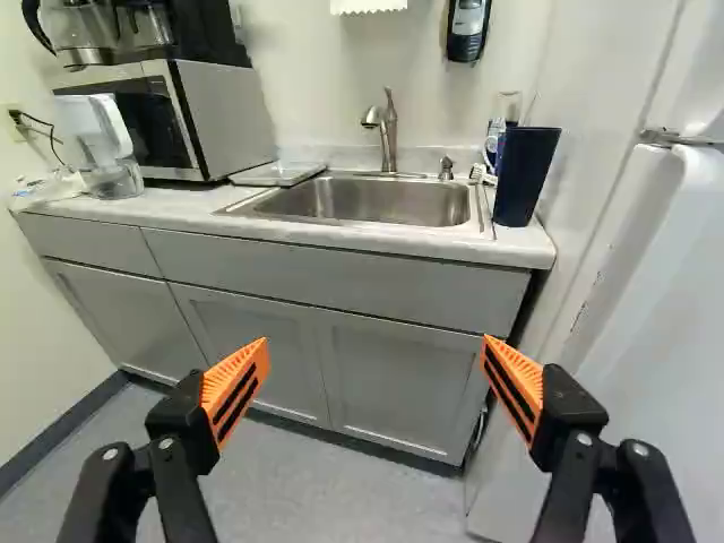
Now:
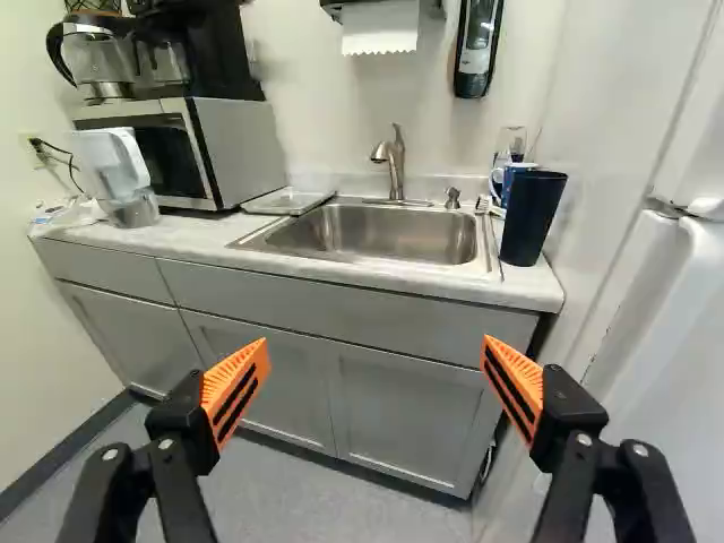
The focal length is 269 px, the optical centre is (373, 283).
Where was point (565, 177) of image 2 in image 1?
[559, 129]
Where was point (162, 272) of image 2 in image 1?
[148, 243]
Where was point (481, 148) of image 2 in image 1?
[474, 118]
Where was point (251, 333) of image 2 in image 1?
[242, 305]
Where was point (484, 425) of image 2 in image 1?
[476, 392]
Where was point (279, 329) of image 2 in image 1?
[270, 299]
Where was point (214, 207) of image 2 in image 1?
[200, 177]
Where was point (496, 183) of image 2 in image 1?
[489, 152]
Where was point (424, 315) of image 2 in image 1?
[417, 278]
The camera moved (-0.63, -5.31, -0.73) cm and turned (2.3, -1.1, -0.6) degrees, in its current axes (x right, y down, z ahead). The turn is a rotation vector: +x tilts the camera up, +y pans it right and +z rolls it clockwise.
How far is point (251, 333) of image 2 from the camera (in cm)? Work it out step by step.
Same point in image 1: (242, 305)
Lens distortion: small
Corrected for the turn = (242, 305) rotated by (-2.3, 1.1, 0.6) degrees = (248, 314)
Shift in y = 314 - 333 = -19 px
Pixels from centre = 314 - 283 = 31 px
Depth = (focal length · move down - pixels from centre · move ahead) / shift = (269 · (-5.31) - 31 · (-0.73)) / (-19) = (-1428.39 - (-22.63)) / (-19) = -1405.76 / (-19) = 74.0 cm
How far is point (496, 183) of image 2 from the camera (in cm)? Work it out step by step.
Same point in image 1: (489, 152)
Lens distortion: small
Corrected for the turn = (489, 152) rotated by (-2.3, 1.1, 0.6) degrees = (494, 165)
Shift in y = 165 - 183 = -18 px
Pixels from centre = 165 - 283 = -118 px
Depth = (focal length · move down - pixels from centre · move ahead) / shift = (269 · (-5.31) - (-118) · (-0.73)) / (-18) = (-1428.39 - 86.14) / (-18) = -1514.53 / (-18) = 84.1 cm
